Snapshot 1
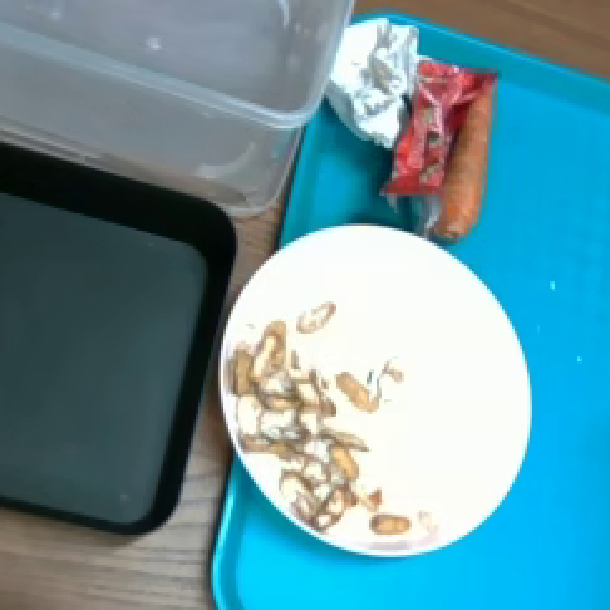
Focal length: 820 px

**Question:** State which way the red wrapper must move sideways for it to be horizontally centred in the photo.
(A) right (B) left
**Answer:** B

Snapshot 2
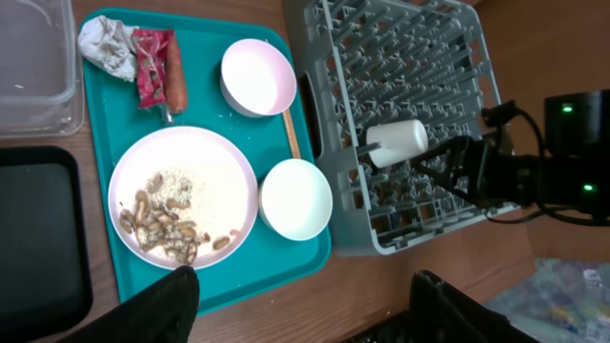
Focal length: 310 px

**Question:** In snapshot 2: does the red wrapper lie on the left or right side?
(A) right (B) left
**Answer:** B

